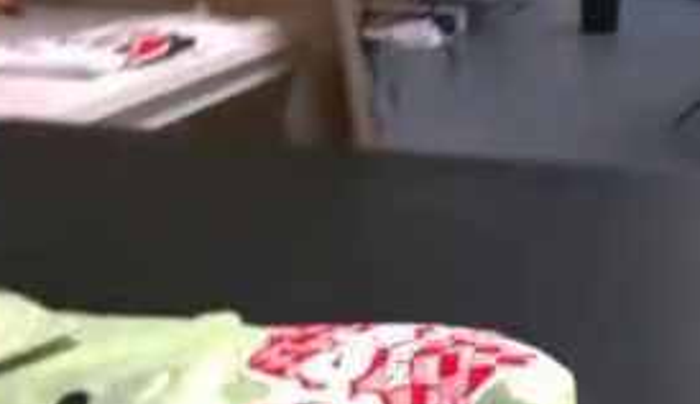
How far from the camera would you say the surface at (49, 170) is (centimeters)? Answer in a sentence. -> The range from the camera to the surface at (49, 170) is 74.2 centimeters.
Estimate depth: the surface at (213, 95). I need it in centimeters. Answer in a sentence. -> From where the picture was taken, the surface at (213, 95) is about 115.7 centimeters away.
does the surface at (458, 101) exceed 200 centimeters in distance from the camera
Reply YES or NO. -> YES
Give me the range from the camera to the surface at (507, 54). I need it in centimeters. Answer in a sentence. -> The distance from the camera to the surface at (507, 54) is 465.1 centimeters.
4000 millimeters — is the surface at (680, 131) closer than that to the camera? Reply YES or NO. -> YES
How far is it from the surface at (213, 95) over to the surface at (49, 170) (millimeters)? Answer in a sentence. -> From the surface at (213, 95) to the surface at (49, 170) it is 434 millimeters.
